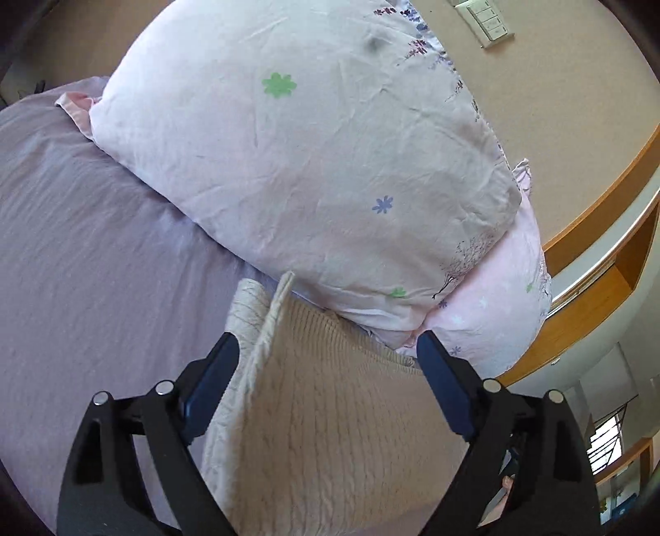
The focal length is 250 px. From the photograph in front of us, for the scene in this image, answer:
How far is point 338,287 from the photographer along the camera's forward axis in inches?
9.69

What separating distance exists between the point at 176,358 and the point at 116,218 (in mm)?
118

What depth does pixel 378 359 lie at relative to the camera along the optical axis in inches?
11.76

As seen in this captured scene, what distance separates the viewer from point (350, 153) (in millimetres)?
192

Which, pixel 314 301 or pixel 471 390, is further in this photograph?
pixel 314 301

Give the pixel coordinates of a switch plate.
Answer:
(488, 20)

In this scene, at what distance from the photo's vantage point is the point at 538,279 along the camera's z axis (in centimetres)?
36.5

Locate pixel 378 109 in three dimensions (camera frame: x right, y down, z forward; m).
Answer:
(0.044, -0.134, 0.184)

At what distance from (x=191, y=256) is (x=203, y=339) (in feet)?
0.230

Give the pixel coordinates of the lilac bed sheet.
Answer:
[83,268]

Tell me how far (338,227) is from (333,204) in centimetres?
2.1

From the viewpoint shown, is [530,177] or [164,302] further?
[530,177]

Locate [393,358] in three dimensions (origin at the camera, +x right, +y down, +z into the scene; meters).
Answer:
(0.094, 0.130, 0.331)

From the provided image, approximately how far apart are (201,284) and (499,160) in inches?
13.73

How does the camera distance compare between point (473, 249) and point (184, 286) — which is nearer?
point (184, 286)

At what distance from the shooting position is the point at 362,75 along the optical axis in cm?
16.9

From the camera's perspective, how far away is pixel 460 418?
0.068 m

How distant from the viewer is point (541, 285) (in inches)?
14.66

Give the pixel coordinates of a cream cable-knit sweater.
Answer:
(330, 412)

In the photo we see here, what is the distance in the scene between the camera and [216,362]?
0.088 meters
